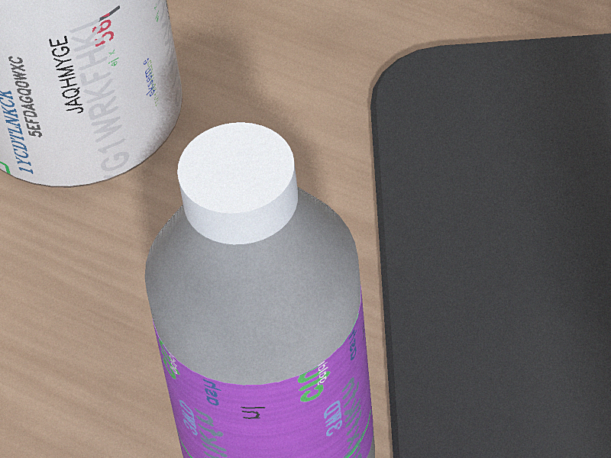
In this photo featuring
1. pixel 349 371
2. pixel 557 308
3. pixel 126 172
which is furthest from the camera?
pixel 126 172

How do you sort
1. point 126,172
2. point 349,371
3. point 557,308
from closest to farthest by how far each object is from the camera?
point 349,371, point 557,308, point 126,172

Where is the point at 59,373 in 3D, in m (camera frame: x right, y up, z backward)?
(-0.078, -0.046, -0.690)

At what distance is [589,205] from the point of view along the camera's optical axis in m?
0.70

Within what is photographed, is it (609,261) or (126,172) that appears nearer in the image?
(609,261)

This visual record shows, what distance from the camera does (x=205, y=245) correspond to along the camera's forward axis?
562 mm

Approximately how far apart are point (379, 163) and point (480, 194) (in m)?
0.04

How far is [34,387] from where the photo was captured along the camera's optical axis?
68.8cm

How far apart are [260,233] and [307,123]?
0.20 m

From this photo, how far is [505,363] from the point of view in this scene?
66.8 centimetres

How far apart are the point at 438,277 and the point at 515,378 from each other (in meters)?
0.04

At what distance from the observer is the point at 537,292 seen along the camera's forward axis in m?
0.68

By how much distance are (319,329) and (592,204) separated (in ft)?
0.53

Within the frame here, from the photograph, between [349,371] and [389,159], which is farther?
[389,159]

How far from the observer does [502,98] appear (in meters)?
0.73

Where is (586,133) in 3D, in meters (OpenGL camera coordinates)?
(0.093, 0.032, -0.722)

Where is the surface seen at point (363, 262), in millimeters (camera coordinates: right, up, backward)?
(19, -11, -708)

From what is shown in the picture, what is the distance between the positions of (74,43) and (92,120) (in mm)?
37

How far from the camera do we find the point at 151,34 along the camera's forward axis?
2.306 feet

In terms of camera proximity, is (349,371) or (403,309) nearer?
(349,371)

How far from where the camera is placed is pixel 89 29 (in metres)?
0.68

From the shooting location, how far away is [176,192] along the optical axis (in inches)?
28.82

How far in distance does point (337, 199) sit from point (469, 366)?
0.09m
